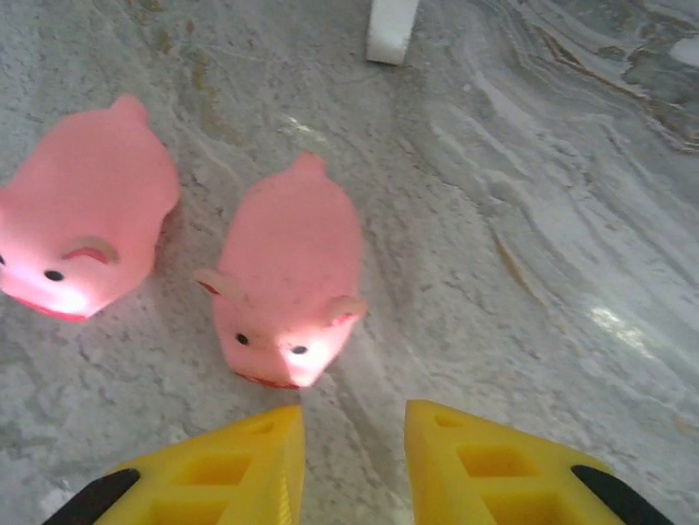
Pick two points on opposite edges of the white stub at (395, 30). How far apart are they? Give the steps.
Physical size ≈ 1.2 cm
Edges: (368, 27), (411, 33)
Apparent size = sqrt((411 - 368)^2 + (33 - 27)^2) = 43 px
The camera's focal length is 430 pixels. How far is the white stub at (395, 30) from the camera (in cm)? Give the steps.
Distance from the camera = focal length * physical size / apparent size = 430 * 1.2 / 43 = 12.0 cm
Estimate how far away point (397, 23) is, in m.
0.116
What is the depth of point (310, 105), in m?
0.127
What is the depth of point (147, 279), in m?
0.106
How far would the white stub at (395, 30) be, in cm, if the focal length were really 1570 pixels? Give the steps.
Distance from the camera = focal length * physical size / apparent size = 1570 * 1.2 / 43 = 43.8 cm
